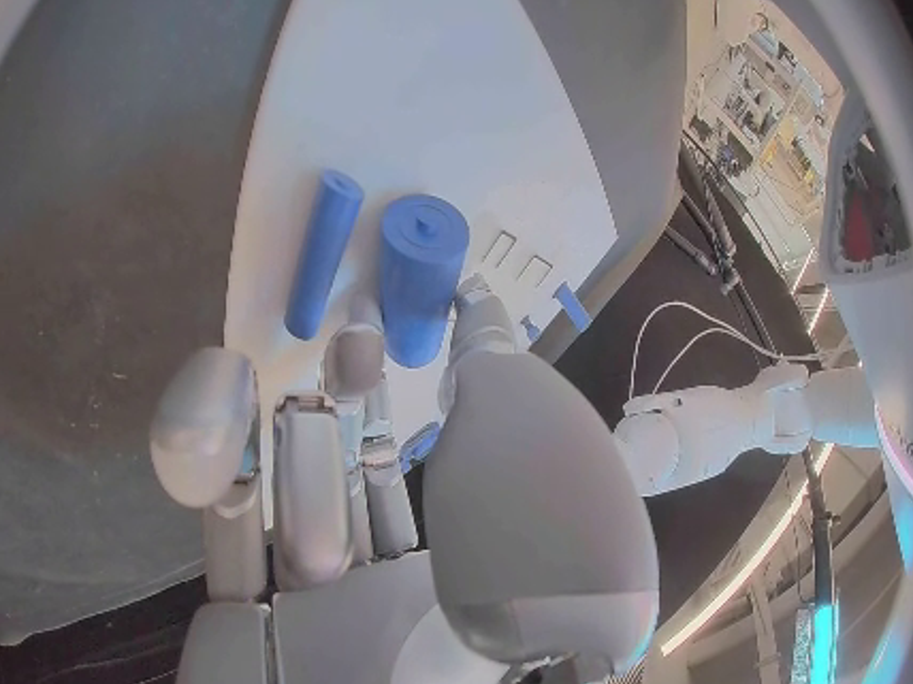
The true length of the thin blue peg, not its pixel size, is 2 in.
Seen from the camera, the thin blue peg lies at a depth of 3 in.
